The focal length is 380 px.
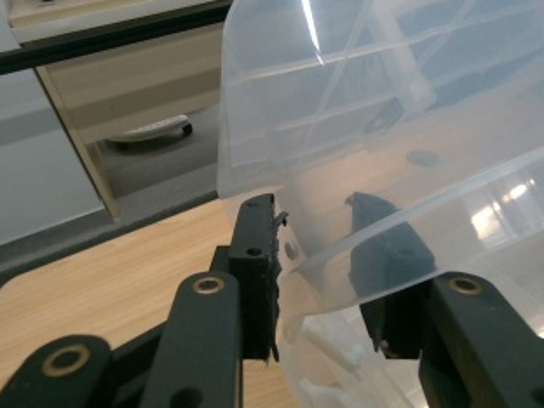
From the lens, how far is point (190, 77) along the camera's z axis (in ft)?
4.442

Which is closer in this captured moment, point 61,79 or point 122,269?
point 122,269

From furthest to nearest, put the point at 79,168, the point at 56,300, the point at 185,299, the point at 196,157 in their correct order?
1. the point at 196,157
2. the point at 79,168
3. the point at 56,300
4. the point at 185,299

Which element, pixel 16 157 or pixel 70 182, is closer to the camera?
pixel 16 157

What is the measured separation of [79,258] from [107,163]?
1529 millimetres

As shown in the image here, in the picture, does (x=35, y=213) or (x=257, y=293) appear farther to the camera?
(x=35, y=213)

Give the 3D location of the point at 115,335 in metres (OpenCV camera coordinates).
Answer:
(-0.147, 0.124, 0.356)

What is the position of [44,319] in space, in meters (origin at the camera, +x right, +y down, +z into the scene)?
(-0.229, 0.117, 0.381)

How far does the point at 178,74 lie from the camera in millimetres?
1330

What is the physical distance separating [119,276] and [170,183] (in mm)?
1258

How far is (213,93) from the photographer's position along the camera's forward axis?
142.4cm

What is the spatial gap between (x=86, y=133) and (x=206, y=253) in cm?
107.0

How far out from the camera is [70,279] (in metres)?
0.421

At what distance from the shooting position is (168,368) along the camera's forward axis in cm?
5.5

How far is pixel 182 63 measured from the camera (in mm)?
1317

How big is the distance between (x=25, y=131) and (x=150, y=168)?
2.018 feet

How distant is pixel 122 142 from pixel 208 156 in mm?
452

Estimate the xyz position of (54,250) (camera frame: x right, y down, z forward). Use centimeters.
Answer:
(-79.6, 17.0, 138.7)

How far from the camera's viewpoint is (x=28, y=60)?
839 millimetres

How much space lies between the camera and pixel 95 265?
0.433 metres

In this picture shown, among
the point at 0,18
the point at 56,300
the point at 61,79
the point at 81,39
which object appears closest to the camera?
the point at 56,300

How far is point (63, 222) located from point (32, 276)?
42.50 inches

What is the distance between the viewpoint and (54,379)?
0.055m
